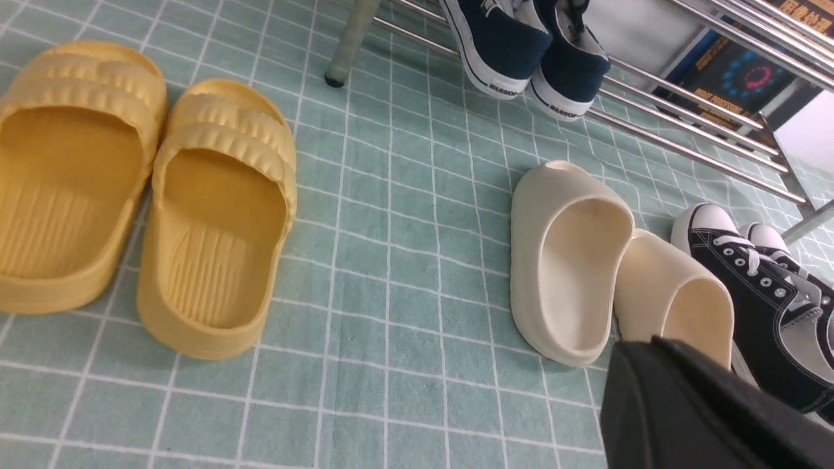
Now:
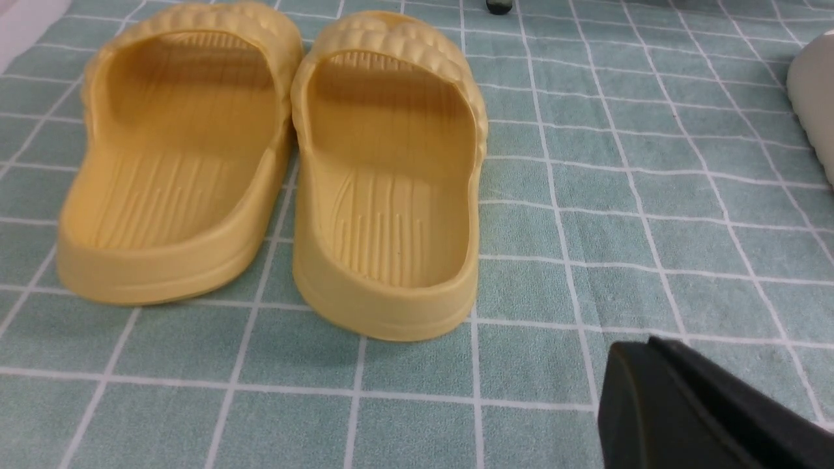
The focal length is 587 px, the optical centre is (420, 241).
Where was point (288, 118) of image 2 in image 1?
[148, 178]
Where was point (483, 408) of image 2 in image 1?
[251, 404]
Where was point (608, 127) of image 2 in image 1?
[386, 208]
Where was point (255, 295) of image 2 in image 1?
[105, 310]
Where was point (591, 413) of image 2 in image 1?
[317, 412]
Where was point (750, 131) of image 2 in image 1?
[477, 227]
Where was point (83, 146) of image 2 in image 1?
out of view
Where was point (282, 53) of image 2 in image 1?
[151, 124]
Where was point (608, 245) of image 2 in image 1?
[359, 301]
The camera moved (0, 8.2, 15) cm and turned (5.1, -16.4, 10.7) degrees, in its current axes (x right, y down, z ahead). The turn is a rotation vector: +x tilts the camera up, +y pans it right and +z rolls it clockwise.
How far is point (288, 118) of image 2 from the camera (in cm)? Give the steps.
Same point in image 1: (148, 178)
Lens distortion: small
Corrected for the turn = (148, 178) rotated by (-5.1, 16.4, -10.7) degrees = (331, 266)
Shift in y = 266 − 118 = 148 px
Pixels from centre = 266 − 241 = 25 px
Depth = (focal length × move down − pixels from centre × move ahead) / shift = (587 × 8.2 − 25 × 15) / 148 = (4813.4 − 375) / 148 = 4438.4 / 148 = 30.0 cm
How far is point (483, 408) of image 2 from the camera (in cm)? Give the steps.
Same point in image 1: (251, 404)
Lens distortion: small
Corrected for the turn = (251, 404) rotated by (-5.1, 16.4, -10.7) degrees = (458, 469)
Shift in y = 469 − 408 = 61 px
Pixels from centre = 469 − 241 = 228 px
Depth = (focal length × move down − pixels from centre × move ahead) / shift = (587 × 8.2 − 228 × 15) / 61 = (4813.4 − 3420) / 61 = 1393.4 / 61 = 22.8 cm
